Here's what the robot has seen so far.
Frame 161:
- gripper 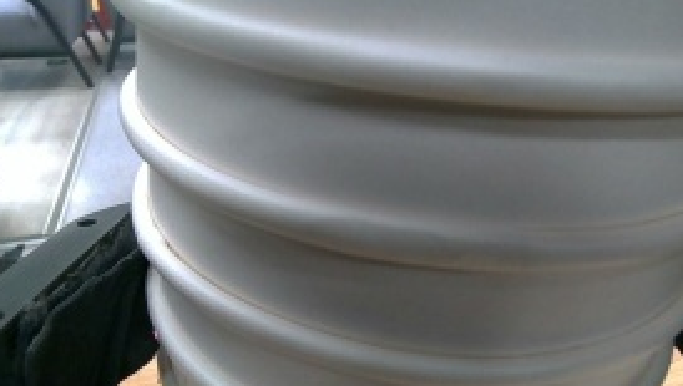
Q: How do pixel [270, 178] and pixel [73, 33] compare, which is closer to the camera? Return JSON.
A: {"value": "pixel [270, 178]"}
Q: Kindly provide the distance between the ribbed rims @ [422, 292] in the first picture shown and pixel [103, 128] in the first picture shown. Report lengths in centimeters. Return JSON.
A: {"value_cm": 270.6}
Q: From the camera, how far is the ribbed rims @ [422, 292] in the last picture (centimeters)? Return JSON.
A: {"value_cm": 5.0}
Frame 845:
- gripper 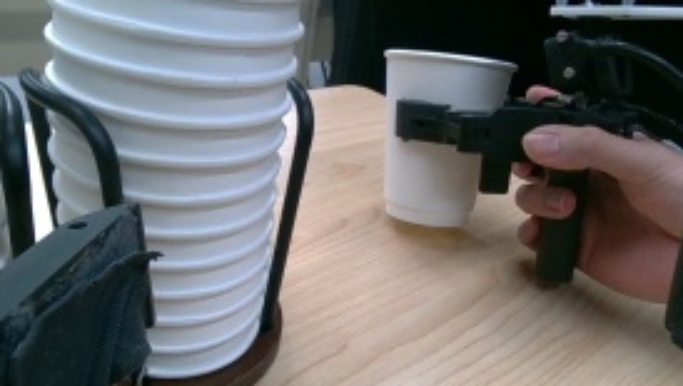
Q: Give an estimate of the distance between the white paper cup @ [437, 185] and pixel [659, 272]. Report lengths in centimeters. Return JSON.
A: {"value_cm": 13.8}
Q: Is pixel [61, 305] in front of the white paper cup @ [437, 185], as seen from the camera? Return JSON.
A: {"value": true}
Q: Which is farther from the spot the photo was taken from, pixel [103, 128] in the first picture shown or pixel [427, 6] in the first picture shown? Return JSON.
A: {"value": "pixel [103, 128] in the first picture shown"}
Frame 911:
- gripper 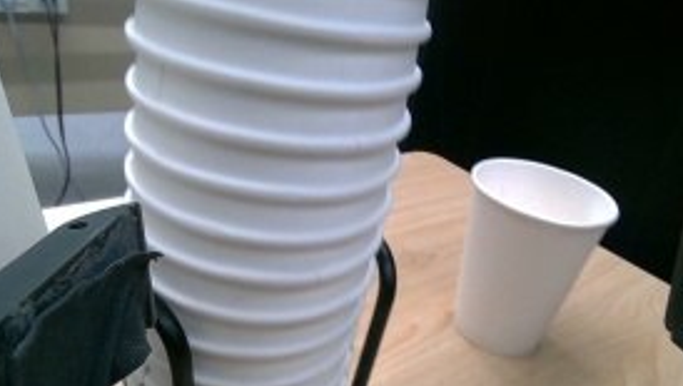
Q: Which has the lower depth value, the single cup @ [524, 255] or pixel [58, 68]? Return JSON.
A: {"value": "single cup @ [524, 255]"}
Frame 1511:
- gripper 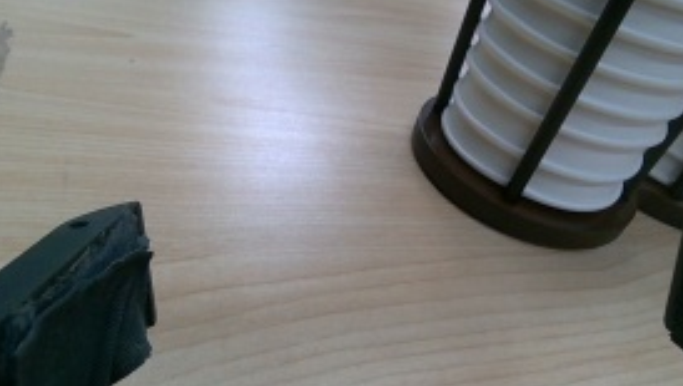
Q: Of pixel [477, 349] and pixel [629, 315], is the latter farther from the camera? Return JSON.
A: {"value": true}
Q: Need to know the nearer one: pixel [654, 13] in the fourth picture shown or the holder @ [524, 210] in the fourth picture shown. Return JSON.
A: {"value": "pixel [654, 13] in the fourth picture shown"}
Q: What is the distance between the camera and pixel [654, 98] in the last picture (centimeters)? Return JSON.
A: {"value_cm": 18.9}
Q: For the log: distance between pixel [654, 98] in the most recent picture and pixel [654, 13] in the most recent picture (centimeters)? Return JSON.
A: {"value_cm": 3.4}
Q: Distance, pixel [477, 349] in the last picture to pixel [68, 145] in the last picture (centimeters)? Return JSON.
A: {"value_cm": 15.7}
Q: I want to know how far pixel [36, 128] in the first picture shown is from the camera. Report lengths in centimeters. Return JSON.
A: {"value_cm": 248.2}
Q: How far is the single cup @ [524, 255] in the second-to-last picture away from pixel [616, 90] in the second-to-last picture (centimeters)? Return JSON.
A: {"value_cm": 104.6}
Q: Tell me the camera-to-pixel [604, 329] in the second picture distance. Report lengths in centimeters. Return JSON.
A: {"value_cm": 31.9}
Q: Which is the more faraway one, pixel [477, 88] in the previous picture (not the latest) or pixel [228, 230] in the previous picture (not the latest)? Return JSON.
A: {"value": "pixel [477, 88] in the previous picture (not the latest)"}
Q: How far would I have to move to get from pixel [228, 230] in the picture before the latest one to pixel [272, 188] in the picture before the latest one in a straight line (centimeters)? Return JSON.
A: {"value_cm": 1.8}
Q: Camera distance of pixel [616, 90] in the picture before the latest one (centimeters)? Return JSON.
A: {"value_cm": 118.9}
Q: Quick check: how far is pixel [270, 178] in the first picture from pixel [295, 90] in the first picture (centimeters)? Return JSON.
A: {"value_cm": 0.8}
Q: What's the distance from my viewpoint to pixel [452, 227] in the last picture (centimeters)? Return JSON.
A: {"value_cm": 21.4}
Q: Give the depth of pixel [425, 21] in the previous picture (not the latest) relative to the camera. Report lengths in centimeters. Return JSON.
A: {"value_cm": 15.5}
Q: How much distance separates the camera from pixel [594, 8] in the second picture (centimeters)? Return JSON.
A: {"value_cm": 28.8}
